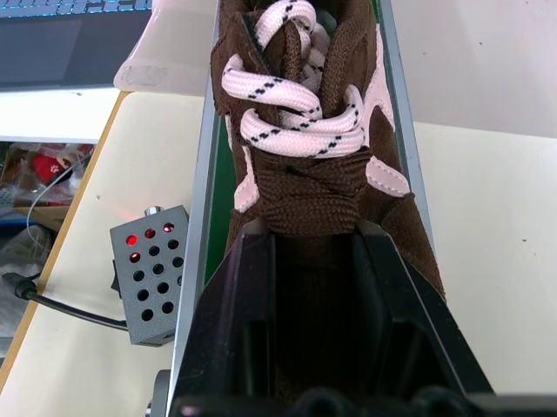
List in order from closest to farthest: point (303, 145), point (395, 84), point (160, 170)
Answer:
point (303, 145)
point (395, 84)
point (160, 170)

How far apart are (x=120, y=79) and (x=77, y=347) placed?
0.572ft

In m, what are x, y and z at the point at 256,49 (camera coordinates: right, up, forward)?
(-0.005, 0.039, 0.083)

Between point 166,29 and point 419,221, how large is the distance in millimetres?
233

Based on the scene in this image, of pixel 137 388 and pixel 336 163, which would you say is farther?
pixel 137 388

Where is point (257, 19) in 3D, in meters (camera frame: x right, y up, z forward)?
(-0.005, 0.049, 0.087)

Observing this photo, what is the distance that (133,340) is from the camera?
6.23 inches

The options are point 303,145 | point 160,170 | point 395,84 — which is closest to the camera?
point 303,145

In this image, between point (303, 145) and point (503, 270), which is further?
point (503, 270)

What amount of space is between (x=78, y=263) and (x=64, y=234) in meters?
0.024

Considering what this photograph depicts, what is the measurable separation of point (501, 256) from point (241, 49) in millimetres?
156

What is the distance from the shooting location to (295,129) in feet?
0.268

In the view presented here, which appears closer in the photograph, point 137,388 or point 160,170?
point 137,388

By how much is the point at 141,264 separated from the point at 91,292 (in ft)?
0.158

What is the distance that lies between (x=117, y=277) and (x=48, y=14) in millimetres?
354

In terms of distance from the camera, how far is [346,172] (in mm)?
85

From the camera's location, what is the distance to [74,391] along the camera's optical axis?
0.542 feet

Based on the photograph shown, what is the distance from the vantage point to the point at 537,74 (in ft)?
0.684

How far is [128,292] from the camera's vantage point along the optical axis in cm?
16.6

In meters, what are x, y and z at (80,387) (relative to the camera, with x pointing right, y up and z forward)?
(-0.096, -0.087, 0.165)

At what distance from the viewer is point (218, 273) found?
73mm

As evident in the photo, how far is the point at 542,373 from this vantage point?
0.478 ft

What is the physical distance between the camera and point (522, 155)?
0.612 ft
